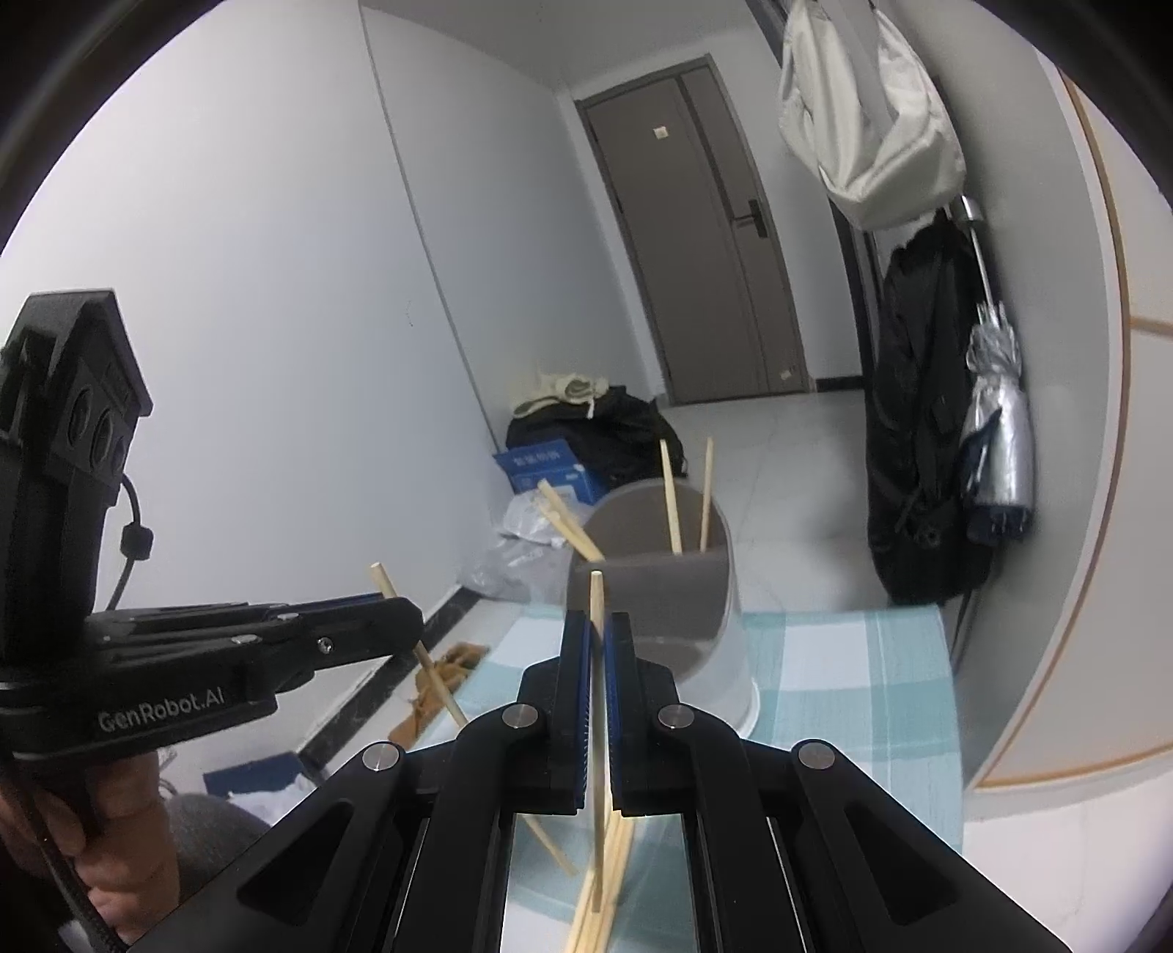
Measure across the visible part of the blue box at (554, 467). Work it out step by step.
Actual size ≈ 33.2 cm
Endpoints: (494, 458), (593, 474)
Size in the image = √((593 − 494)² + (474 − 458)²) = 100 px
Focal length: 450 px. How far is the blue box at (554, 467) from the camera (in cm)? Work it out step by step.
Depth = focal length × actual size ÷ size in the image = 450 × 33.2 ÷ 100 = 149.4 cm
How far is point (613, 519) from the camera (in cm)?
30.3
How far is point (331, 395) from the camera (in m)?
0.96
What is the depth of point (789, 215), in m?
1.78
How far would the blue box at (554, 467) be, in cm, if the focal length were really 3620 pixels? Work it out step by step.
Depth = focal length × actual size ÷ size in the image = 3620 × 33.2 ÷ 100 = 1201.8 cm
